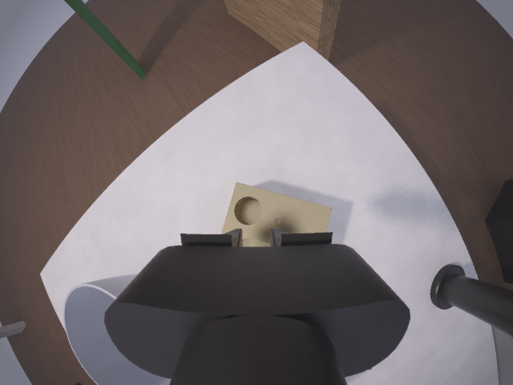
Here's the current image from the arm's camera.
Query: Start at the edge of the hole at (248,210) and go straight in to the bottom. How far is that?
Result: 4.4 cm
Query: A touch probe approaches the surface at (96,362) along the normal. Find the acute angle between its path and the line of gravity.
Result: 89°
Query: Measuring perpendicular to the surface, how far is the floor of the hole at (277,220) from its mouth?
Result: 0.4 cm
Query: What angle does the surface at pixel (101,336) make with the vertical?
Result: 3°
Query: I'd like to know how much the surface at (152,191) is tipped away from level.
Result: 0°
